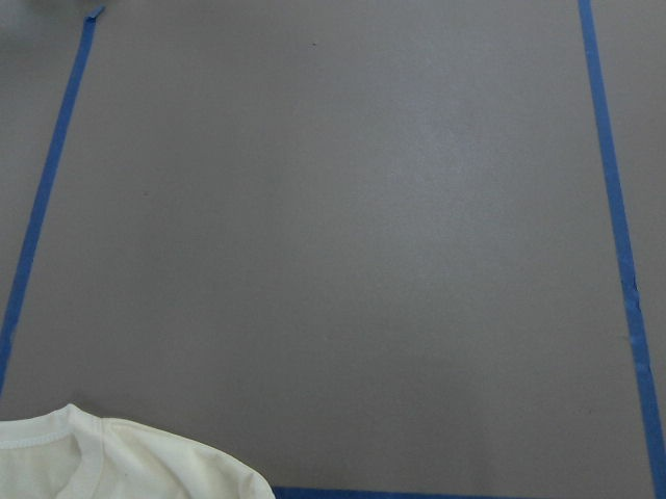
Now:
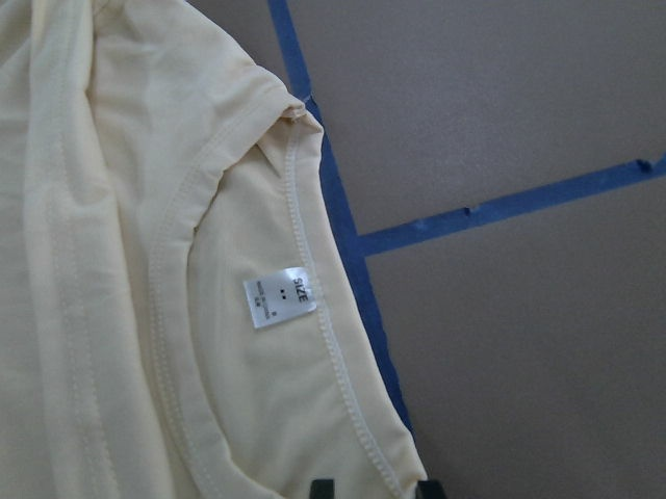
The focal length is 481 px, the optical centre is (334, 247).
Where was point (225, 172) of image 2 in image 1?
out of view
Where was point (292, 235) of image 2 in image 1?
out of view
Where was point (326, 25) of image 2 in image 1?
[54, 274]
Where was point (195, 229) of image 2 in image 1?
out of view
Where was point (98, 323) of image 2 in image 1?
out of view
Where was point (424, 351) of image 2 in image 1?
out of view
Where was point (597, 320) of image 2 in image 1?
out of view
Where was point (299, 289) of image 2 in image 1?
out of view
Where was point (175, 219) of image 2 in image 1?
out of view
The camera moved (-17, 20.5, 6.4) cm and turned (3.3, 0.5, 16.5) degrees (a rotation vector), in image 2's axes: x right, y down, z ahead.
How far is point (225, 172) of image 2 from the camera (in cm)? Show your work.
In image 1: out of view, so can't triangulate
Depth ≈ 20.3 cm
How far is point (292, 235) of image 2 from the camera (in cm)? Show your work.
In image 1: out of view, so can't triangulate
Depth ≈ 19.1 cm
